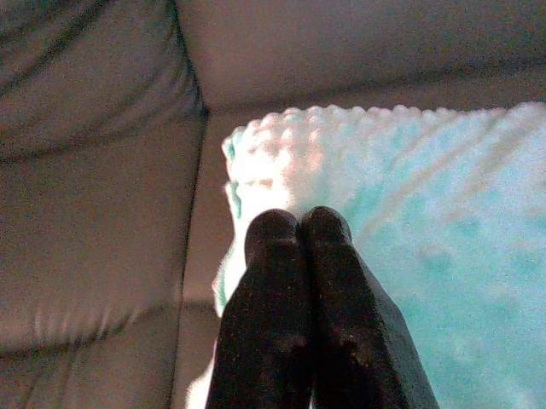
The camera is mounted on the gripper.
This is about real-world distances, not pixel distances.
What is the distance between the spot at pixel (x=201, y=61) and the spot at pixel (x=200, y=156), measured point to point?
Approximately 0.130 metres.
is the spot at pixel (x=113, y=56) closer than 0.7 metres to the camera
Yes.
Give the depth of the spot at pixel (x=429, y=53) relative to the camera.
Approximately 0.433 metres.
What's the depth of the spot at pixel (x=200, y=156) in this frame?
Approximately 0.495 metres.
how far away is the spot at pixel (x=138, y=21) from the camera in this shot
Approximately 0.460 metres.
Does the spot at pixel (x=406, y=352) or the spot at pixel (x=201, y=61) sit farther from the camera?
The spot at pixel (x=201, y=61).
